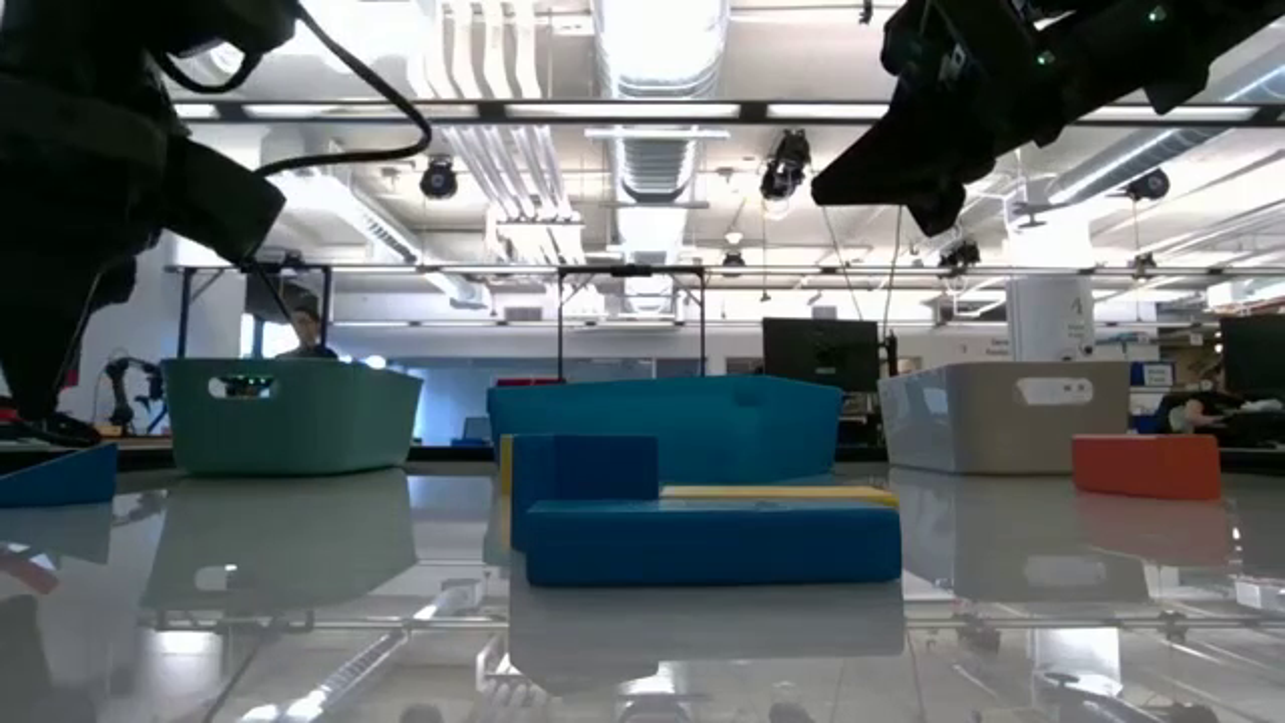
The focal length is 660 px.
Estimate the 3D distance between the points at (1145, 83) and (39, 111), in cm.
52.1
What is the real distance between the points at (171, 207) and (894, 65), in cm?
43.1
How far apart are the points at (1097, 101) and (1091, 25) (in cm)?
4.1
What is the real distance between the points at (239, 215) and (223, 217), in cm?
1.0
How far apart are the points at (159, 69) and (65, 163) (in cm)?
10.1
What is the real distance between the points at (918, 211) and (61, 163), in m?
0.479
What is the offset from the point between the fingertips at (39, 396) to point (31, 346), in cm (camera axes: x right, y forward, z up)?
1.3, -1.7, 2.1
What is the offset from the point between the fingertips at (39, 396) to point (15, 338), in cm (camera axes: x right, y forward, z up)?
0.9, -2.0, 2.4
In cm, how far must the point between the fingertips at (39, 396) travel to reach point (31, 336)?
3.3
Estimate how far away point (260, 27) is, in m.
0.294
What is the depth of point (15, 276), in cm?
25.2
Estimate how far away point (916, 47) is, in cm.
40.4
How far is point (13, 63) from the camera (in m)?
0.218
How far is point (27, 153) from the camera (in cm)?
26.9
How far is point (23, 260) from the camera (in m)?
0.255
